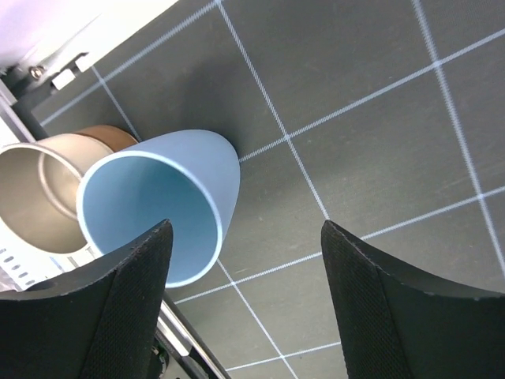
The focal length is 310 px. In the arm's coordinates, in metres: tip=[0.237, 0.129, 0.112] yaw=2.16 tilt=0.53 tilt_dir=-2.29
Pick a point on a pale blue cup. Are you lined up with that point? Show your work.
Pale blue cup: pixel (143, 193)
Where the gripper would land: (266, 167)
Error right in the picture ≈ -0.076 m
Error up in the picture ≈ -0.004 m
Picture right, in the arm's axes = (cos(yaw), sin(yaw)) = (cos(2.16), sin(2.16)) = (-0.556, 0.831)
Picture up, in the arm's axes = (-sin(yaw), cos(yaw)) = (-0.831, -0.556)
Move = error right × picture right + error up × picture up = -0.076 × (-0.556, 0.831) + (-0.004) × (-0.831, -0.556) = (0.046, -0.061) m
Goal = tip + move = (0.237, 0.129) + (0.046, -0.061) = (0.283, 0.068) m
Distance to move = √(0.046² + (-0.061)²) = 0.076 m
Lined up (within 0.02 m)? 0.076 ≥ 0.02, so no
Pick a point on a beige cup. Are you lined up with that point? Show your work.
Beige cup: pixel (43, 171)
Where the gripper would land: (266, 167)
Error right in the picture ≈ -0.163 m
Error up in the picture ≈ 0.002 m
Picture right, in the arm's axes = (cos(yaw), sin(yaw)) = (cos(2.16), sin(2.16)) = (-0.556, 0.831)
Picture up, in the arm's axes = (-sin(yaw), cos(yaw)) = (-0.831, -0.556)
Move = error right × picture right + error up × picture up = -0.163 × (-0.556, 0.831) + 0.002 × (-0.831, -0.556) = (0.089, -0.137) m
Goal = tip + move = (0.237, 0.129) + (0.089, -0.137) = (0.326, -0.008) m
Distance to move = √(0.089² + (-0.137)²) = 0.163 m
Lined up (within 0.02 m)? 0.163 ≥ 0.02, so no
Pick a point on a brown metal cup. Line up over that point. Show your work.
Brown metal cup: pixel (116, 138)
Where the gripper would land: (266, 167)
Error right in the picture ≈ -0.111 m
Error up in the picture ≈ 0.025 m
Picture right, in the arm's axes = (cos(yaw), sin(yaw)) = (cos(2.16), sin(2.16)) = (-0.556, 0.831)
Picture up, in the arm's axes = (-sin(yaw), cos(yaw)) = (-0.831, -0.556)
Move = error right × picture right + error up × picture up = -0.111 × (-0.556, 0.831) + 0.025 × (-0.831, -0.556) = (0.041, -0.106) m
Goal = tip + move = (0.237, 0.129) + (0.041, -0.106) = (0.278, 0.023) m
Distance to move = √(0.041² + (-0.106)²) = 0.114 m
Already lined up (within 0.02 m)? 0.114 ≥ 0.02, so no
